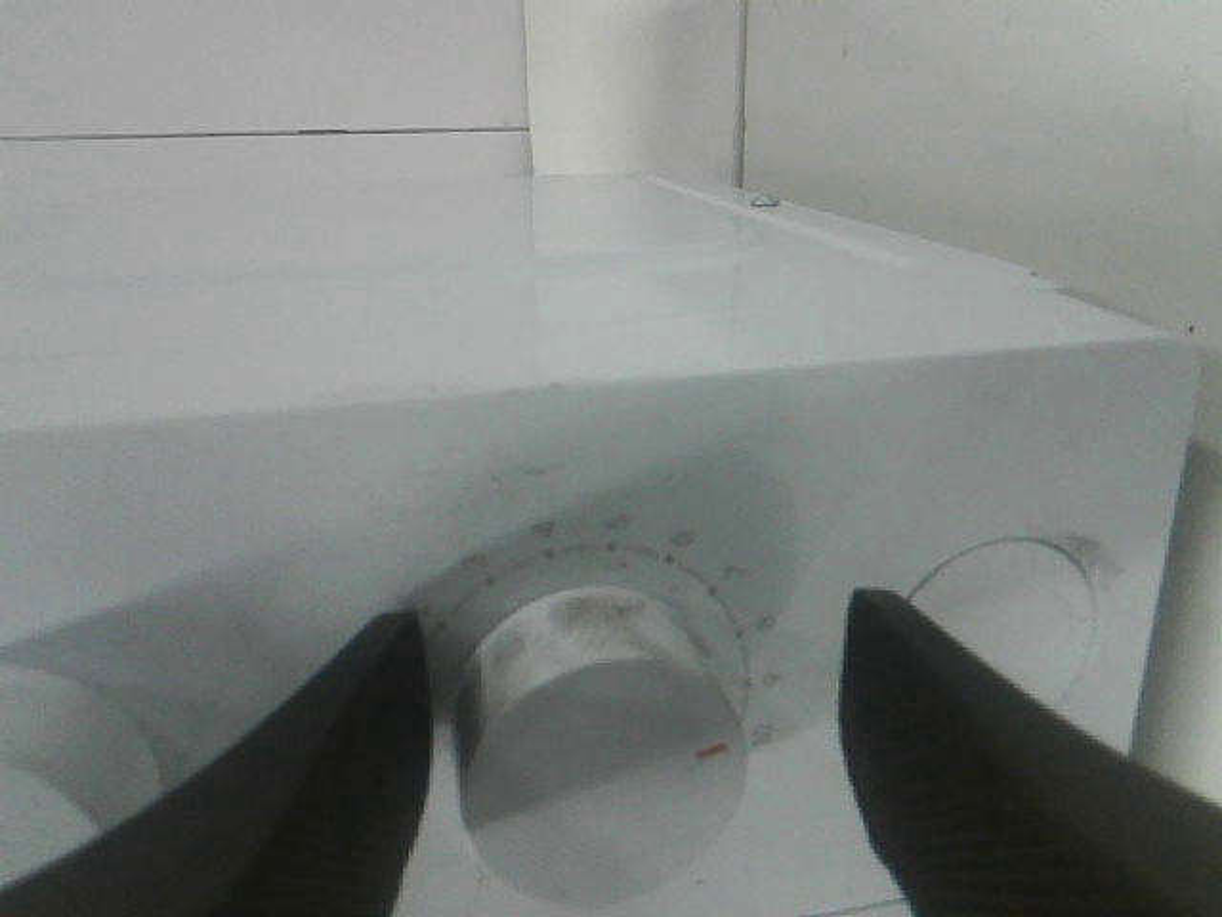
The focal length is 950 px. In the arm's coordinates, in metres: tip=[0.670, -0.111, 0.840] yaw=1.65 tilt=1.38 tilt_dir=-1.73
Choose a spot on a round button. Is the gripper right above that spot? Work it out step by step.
Round button: pixel (1003, 612)
Spot straight below the gripper: (613, 671)
Error right in the picture ≈ -0.005 m, after correcting for the viewing angle (in raw pixels, the point is right of the landing spot)
Error up in the picture ≈ 0.002 m
Picture right, in the arm's axes = (cos(yaw), sin(yaw)) = (cos(1.65), sin(1.65)) = (-0.079, 0.997)
Picture up, in the arm's axes = (-sin(yaw), cos(yaw)) = (-0.997, -0.079)
Move = error right × picture right + error up × picture up = -0.005 × (-0.079, 0.997) + 0.002 × (-0.997, -0.079) = (-0.002, -0.005) m
Goal = tip + move = (0.670, -0.111) + (-0.002, -0.005) = (0.668, -0.116) m
Length of the move = √((-0.002)² + (-0.005)²) = 0.005 m
Lined up (within 0.02 m)? 0.005 < 0.02, so yes
